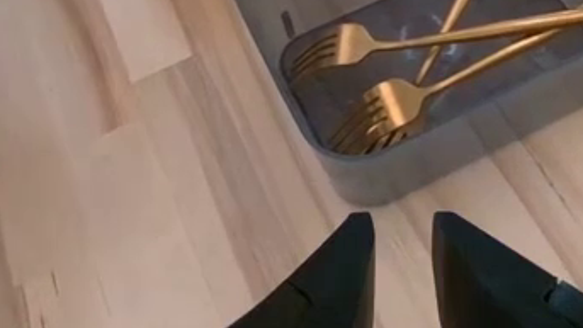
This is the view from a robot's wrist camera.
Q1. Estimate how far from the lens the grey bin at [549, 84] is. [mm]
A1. The range from the camera to the grey bin at [549, 84] is 232 mm.

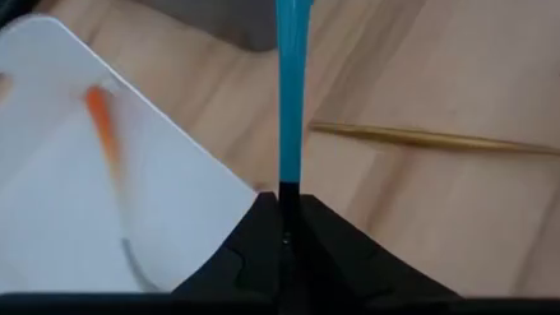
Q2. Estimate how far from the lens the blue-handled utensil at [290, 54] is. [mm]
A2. The range from the camera to the blue-handled utensil at [290, 54] is 94 mm.

